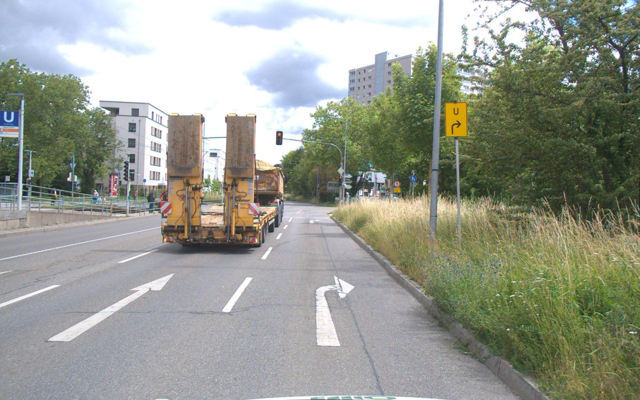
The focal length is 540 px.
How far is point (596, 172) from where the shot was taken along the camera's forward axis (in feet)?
35.7

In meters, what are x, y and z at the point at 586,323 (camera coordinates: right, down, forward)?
(1.96, 0.90, 4.03)

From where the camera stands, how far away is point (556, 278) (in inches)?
187

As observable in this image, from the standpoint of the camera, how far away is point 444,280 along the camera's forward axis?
20.9 feet

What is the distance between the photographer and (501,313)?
502 cm

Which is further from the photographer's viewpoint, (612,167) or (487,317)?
(612,167)

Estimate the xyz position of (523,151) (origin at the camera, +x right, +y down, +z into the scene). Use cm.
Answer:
(454, -98, 1232)

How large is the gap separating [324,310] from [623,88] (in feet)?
25.3

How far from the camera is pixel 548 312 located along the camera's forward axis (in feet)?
14.8

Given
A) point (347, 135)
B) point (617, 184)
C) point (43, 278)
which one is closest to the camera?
point (43, 278)

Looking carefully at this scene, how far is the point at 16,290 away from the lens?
335 inches

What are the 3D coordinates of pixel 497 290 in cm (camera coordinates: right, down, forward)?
(176, 92, 551)

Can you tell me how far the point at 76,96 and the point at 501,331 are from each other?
78.9 meters

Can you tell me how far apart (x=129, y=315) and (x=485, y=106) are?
29.3 ft

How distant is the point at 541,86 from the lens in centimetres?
1197

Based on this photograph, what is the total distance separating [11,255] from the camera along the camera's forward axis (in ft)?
43.0

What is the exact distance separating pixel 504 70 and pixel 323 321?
280 inches

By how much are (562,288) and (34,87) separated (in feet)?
258

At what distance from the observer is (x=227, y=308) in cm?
741

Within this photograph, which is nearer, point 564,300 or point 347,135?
point 564,300

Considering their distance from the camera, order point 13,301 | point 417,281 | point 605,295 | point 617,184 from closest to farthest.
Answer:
1. point 605,295
2. point 13,301
3. point 417,281
4. point 617,184

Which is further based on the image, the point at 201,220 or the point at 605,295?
the point at 201,220

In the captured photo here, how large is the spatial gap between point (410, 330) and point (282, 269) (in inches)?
209
